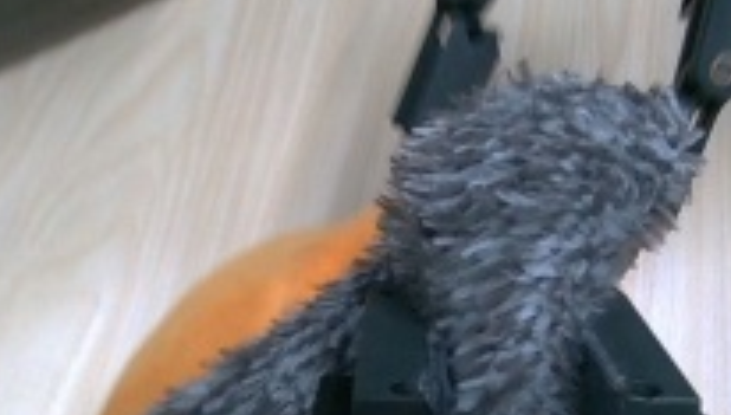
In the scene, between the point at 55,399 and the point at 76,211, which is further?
the point at 76,211

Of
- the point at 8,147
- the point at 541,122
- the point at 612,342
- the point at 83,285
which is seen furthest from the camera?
the point at 8,147

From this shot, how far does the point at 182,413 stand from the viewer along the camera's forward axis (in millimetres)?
93

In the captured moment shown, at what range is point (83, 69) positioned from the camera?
0.319 m

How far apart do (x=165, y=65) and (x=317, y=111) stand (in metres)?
0.065

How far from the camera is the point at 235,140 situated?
0.974ft

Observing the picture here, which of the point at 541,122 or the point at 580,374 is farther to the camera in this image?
the point at 541,122

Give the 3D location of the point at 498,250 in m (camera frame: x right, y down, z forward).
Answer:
(0.016, 0.005, 0.090)

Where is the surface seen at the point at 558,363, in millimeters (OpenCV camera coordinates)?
(21, 17, 82)

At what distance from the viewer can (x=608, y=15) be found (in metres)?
0.342

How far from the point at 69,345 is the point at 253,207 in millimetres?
76

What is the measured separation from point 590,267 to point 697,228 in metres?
0.207

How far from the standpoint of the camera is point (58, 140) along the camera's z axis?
0.296 m

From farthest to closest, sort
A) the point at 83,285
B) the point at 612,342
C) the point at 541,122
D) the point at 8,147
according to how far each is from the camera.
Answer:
1. the point at 8,147
2. the point at 83,285
3. the point at 541,122
4. the point at 612,342

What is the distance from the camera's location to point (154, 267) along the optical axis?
263 millimetres

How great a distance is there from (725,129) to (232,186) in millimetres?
195

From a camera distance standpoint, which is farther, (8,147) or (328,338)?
(8,147)

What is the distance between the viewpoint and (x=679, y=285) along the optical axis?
261 mm

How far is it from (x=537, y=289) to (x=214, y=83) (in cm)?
24.8

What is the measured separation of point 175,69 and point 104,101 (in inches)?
1.20

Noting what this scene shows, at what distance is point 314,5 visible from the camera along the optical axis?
34.3 centimetres

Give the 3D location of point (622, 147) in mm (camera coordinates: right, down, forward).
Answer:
(34, -8, 101)

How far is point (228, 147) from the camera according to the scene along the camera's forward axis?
0.295m
